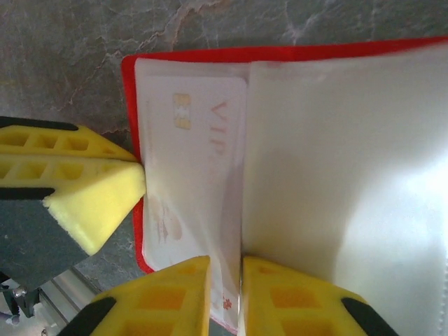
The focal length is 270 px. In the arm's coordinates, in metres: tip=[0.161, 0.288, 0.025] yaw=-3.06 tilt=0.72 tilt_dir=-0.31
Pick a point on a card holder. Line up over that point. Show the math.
Card holder: at (209, 54)
Spot straight below the gripper: (232, 265)
Error right in the image: about -0.014 m
Error up in the image: about 0.071 m
Image right, in the arm's axes = (cos(yaw), sin(yaw)) = (cos(-3.06), sin(-3.06)) = (-0.997, -0.082)
Image up, in the arm's axes = (-sin(yaw), cos(yaw)) = (0.082, -0.997)
Move = error right * image right + error up * image up = -0.014 * (-0.997, -0.082) + 0.071 * (0.082, -0.997) = (0.020, -0.070) m
Target = tip + move = (0.161, 0.288) + (0.020, -0.070) = (0.181, 0.218) m
Distance to move = sqrt(0.020^2 + (-0.070)^2) = 0.073 m
Lined up already (within 0.02 m)? 0.073 >= 0.02, so no
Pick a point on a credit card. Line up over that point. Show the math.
Credit card: at (202, 140)
Spot straight below the gripper: (232, 265)
Error right in the image: about -0.014 m
Error up in the image: about 0.042 m
Image right, in the arm's axes = (cos(yaw), sin(yaw)) = (cos(-3.06), sin(-3.06)) = (-0.997, -0.082)
Image up, in the arm's axes = (-sin(yaw), cos(yaw)) = (0.082, -0.997)
Move = error right * image right + error up * image up = -0.014 * (-0.997, -0.082) + 0.042 * (0.082, -0.997) = (0.017, -0.041) m
Target = tip + move = (0.161, 0.288) + (0.017, -0.041) = (0.178, 0.247) m
Distance to move = sqrt(0.017^2 + (-0.041)^2) = 0.044 m
Lined up already (within 0.02 m)? 0.044 >= 0.02, so no
